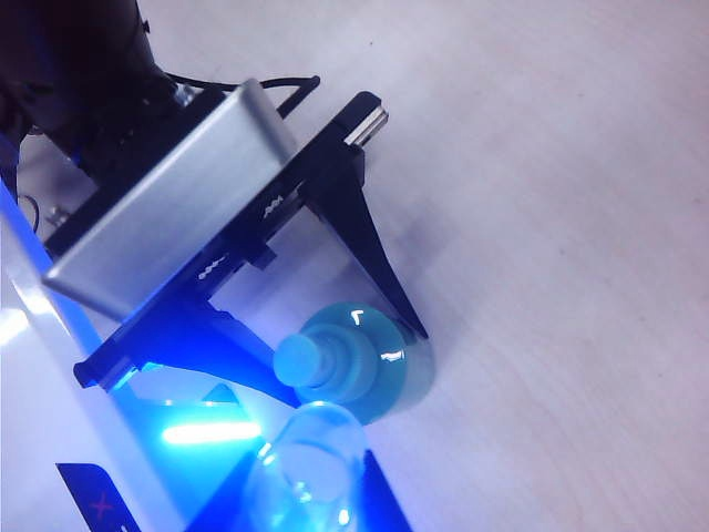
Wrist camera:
what is distance between the spot at pixel column 407, row 410 and the spot at pixel column 188, row 395
(in cm) Just the number. 12.7
In this photo, does the spot at pixel column 247, row 400 lie less than 60 centimeters from the point the shot was taken from? Reply YES or NO. YES
Can you measure the spot at pixel column 348, row 353 to the spot at pixel column 633, row 290, in cm? Just the number. 14.9
Find which of the spot at pixel column 203, row 162 and the spot at pixel column 110, row 167 lies farther from the camera. spot at pixel column 110, row 167
how far away is the spot at pixel column 348, row 353 from the camera in this shot
(in cm) Just the number. 16.0
What is the true 3D distance from the spot at pixel column 110, row 167 to the spot at pixel column 203, row 162, in cm? Just the number. 10.3
